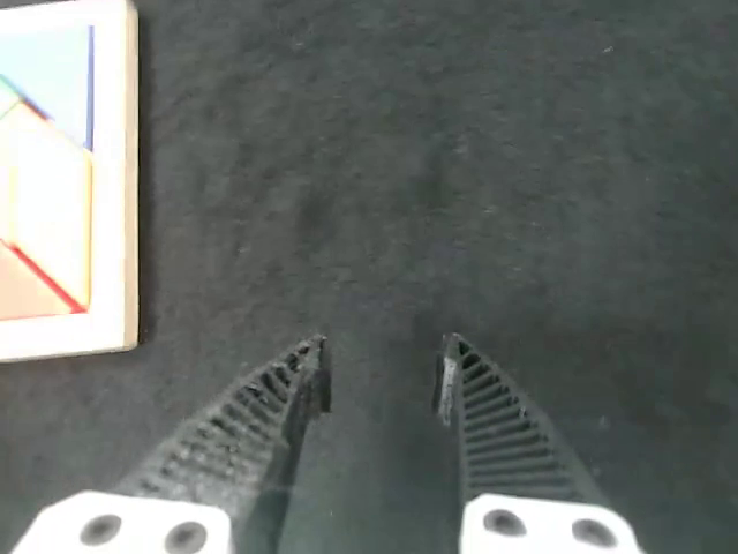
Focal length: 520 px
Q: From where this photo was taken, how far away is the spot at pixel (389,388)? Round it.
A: 16 cm
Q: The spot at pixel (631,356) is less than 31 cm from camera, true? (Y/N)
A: Y
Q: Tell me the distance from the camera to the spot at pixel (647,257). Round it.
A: 16 cm
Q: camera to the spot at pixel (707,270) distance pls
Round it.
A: 16 cm
